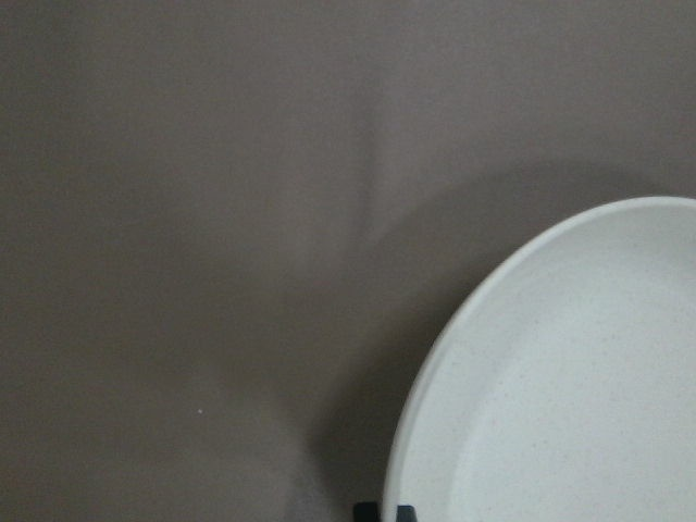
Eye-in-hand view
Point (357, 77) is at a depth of 17.5 cm.
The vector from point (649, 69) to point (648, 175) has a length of 4.2 cm.
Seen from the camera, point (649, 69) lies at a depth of 20.0 cm.
